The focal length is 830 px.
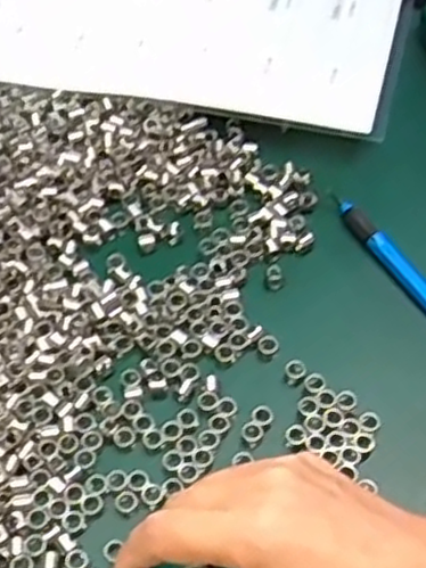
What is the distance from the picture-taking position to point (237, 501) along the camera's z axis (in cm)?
29.6

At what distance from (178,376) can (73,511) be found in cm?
8.8

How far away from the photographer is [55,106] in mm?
527

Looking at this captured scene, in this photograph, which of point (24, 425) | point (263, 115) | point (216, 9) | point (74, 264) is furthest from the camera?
point (216, 9)

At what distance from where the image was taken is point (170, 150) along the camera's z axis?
51.1 centimetres

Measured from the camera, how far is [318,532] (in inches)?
11.24

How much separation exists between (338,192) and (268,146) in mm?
54

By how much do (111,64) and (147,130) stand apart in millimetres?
60

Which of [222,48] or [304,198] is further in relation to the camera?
[222,48]

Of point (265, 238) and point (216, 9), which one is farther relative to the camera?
point (216, 9)

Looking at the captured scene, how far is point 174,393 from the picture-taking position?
16.51 inches

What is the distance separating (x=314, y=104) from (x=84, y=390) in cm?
22.7

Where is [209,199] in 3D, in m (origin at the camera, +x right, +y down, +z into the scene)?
(-0.002, -0.048, 0.493)

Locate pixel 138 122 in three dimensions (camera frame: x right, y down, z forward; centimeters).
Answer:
(-4.5, -9.6, 52.0)

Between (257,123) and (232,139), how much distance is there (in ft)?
0.061

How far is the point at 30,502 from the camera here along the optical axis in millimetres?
384

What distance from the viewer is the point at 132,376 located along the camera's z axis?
0.425 meters

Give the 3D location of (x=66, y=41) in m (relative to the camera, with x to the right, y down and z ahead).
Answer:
(-0.094, -0.154, 0.563)

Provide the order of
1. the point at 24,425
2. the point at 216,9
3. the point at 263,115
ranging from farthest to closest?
the point at 216,9 → the point at 263,115 → the point at 24,425

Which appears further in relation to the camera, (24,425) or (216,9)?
(216,9)

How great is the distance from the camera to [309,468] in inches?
12.47

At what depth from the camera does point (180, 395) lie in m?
0.419

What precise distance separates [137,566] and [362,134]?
0.968 feet
